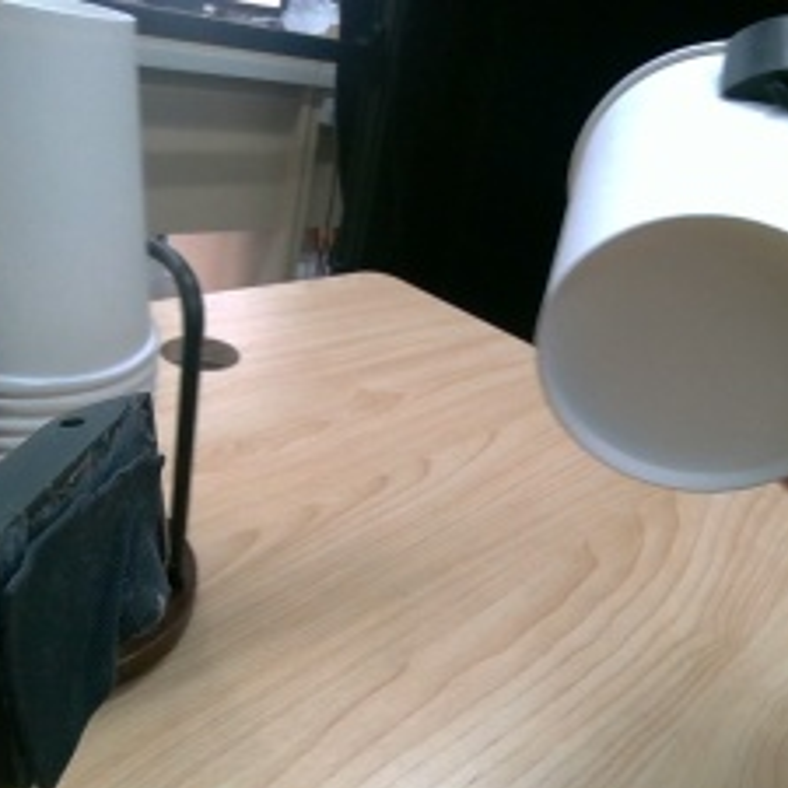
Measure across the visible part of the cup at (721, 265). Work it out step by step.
Actual size ~ 7.9 cm
Opposite edges: (676, 489), (754, 108)
Apparent size = sqrt((754 - 676)**2 + (489 - 108)**2) = 389 px
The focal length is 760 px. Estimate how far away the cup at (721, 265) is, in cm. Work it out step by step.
Depth = focal length * actual size / apparent size = 760 * 7.9 / 389 = 15.4 cm
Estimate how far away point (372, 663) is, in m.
0.282
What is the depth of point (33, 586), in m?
0.071
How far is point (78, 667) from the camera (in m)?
0.080
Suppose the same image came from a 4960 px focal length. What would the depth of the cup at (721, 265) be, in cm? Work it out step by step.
Depth = focal length * actual size / apparent size = 4960 * 7.9 / 389 = 100.7 cm
